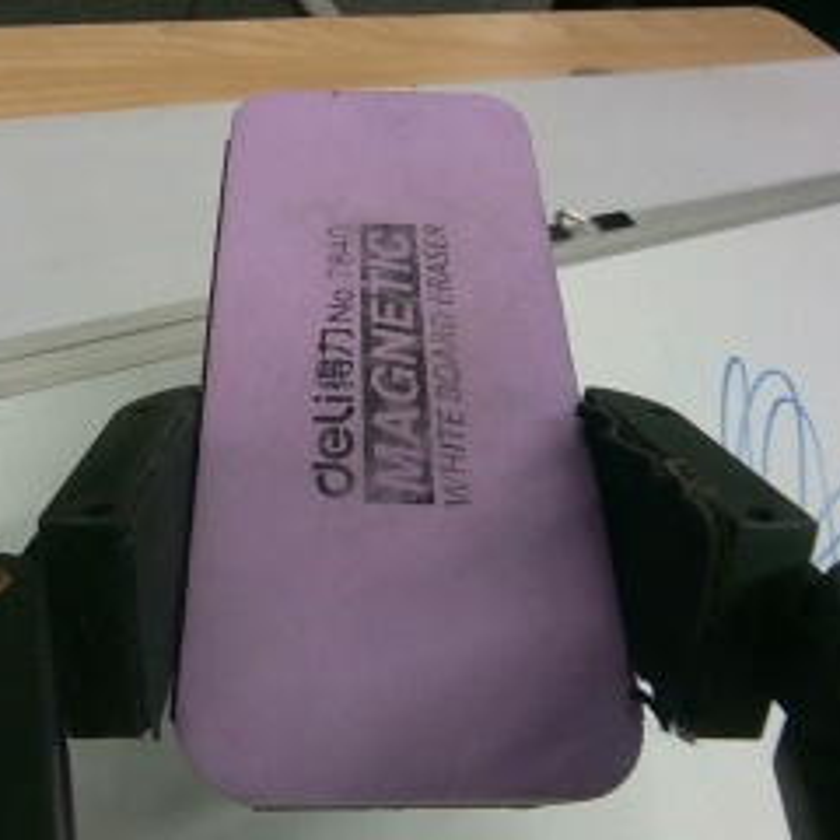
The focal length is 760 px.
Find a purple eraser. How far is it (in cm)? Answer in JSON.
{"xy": [407, 677], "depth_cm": 7.7}
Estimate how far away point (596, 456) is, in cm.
8.7
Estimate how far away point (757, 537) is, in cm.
6.6
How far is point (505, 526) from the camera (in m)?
0.084
